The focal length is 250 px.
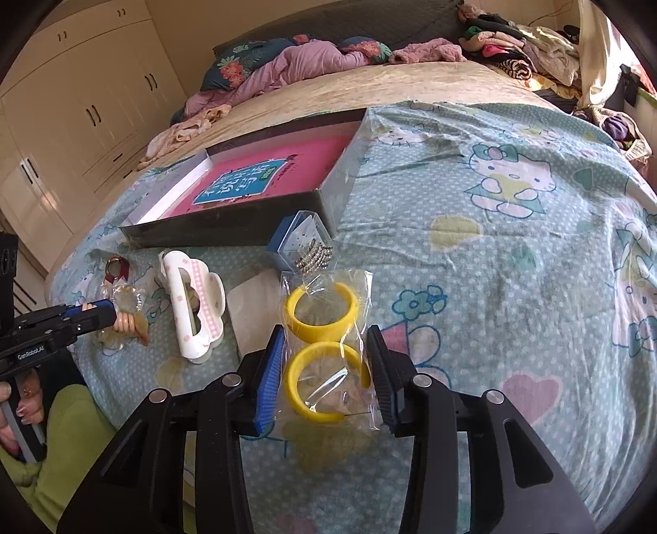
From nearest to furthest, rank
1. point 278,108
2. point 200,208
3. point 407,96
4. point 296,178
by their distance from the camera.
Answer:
point 296,178
point 200,208
point 407,96
point 278,108

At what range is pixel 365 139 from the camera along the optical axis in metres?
0.250

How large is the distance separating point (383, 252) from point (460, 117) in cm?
29.2

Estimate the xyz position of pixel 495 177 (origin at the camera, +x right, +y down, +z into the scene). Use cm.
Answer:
(14.5, -8.0, 17.1)

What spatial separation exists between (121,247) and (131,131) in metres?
2.419

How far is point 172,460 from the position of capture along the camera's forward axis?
46 mm

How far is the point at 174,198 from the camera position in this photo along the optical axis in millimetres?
341

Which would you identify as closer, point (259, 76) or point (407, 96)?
point (407, 96)

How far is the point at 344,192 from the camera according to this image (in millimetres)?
192

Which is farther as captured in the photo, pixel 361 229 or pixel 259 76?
pixel 259 76

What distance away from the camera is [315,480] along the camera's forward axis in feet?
0.285

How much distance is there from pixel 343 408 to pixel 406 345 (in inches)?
1.74

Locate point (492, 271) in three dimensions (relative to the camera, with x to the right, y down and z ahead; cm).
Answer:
(9.6, 0.1, 12.3)

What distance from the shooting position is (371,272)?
0.495ft

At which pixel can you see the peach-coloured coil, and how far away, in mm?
[125, 322], 169 mm

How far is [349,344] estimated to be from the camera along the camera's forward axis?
0.371 ft

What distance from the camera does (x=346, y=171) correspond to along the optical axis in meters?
0.191

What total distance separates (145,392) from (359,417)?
6.43 inches
